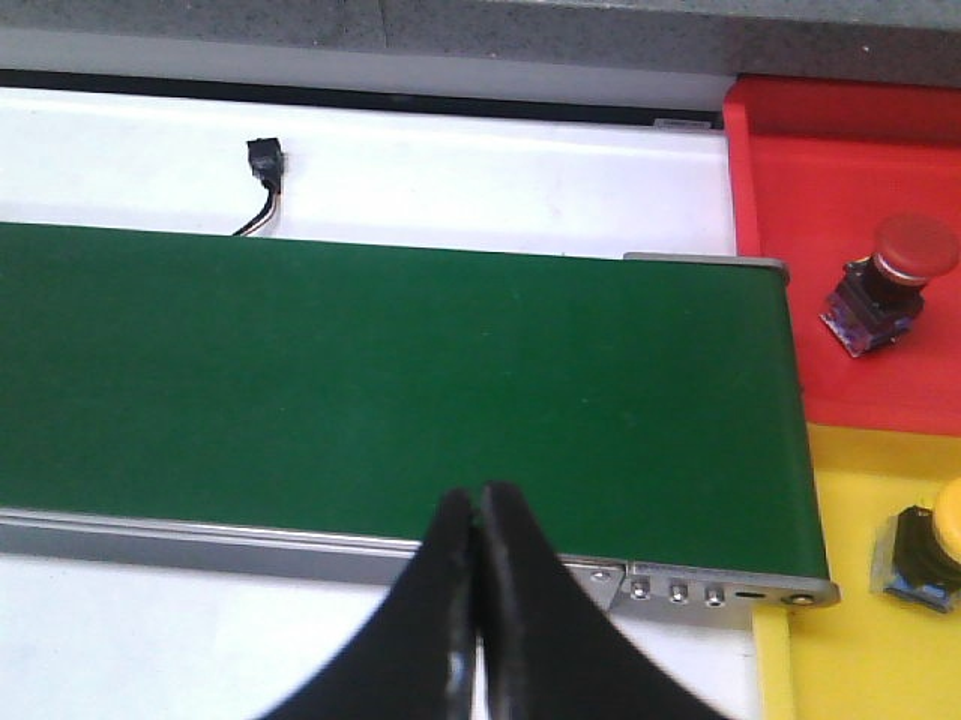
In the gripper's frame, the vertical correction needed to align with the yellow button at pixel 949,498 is 9 centimeters down.
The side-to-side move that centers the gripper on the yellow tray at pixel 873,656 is 17 centimeters right.
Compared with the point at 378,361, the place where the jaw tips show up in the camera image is lower.
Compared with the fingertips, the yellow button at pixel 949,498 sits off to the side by 18 centimeters right.
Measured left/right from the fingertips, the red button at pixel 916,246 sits 20 centimeters right.
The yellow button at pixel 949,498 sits 29 centimeters from the camera.
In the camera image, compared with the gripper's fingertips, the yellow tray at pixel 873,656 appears lower.
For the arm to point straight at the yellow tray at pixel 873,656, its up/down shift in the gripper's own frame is 17 centimeters down.
